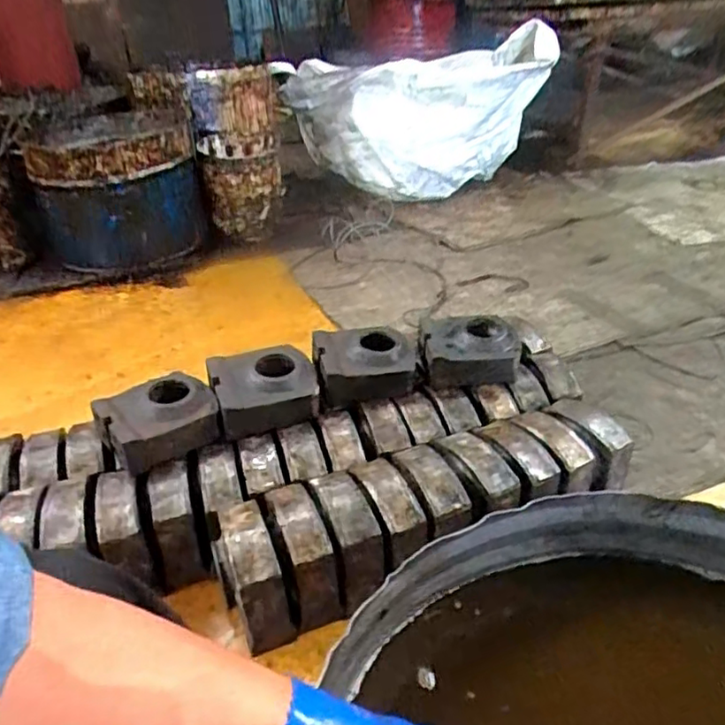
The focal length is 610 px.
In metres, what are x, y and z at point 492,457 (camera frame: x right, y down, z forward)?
(0.219, 0.159, 1.025)

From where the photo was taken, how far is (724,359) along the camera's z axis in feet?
5.23

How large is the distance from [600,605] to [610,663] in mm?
55

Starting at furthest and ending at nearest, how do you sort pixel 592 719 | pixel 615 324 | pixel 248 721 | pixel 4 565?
pixel 615 324 → pixel 592 719 → pixel 248 721 → pixel 4 565

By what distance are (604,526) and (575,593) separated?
81 millimetres

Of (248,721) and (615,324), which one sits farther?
(615,324)

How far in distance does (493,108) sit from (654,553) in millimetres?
2218

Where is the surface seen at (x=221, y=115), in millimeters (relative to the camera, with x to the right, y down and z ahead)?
(-542, -950, 2350)

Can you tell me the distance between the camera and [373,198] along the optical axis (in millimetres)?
2742

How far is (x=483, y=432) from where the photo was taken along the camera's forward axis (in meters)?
1.11

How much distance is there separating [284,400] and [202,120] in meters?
1.79

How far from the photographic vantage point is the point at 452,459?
3.384ft

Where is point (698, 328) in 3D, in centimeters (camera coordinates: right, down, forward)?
(95.3, -9.7, 173.6)

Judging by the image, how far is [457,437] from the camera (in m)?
1.09

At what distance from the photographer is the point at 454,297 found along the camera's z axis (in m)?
1.99

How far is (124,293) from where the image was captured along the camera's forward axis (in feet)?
7.03

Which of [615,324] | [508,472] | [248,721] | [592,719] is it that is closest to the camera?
[248,721]

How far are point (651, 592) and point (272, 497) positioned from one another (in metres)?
0.56

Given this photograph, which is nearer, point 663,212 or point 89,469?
point 89,469

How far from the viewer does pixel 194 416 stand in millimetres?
1080

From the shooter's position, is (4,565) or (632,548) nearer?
(4,565)

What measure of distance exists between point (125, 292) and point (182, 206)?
55.5cm

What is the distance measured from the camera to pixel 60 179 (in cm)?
217.8
